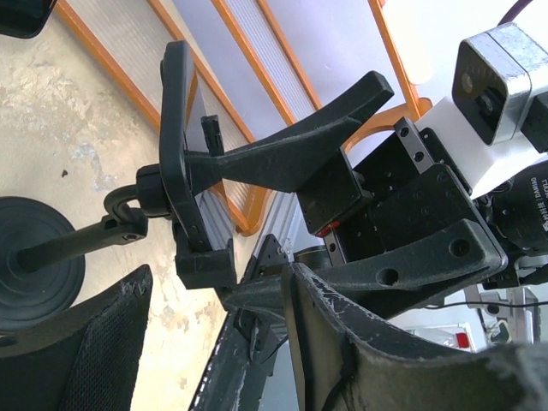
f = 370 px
**To center the gripper on the black phone at x=9, y=17, go left or right?
A) left
B) right**
A) left

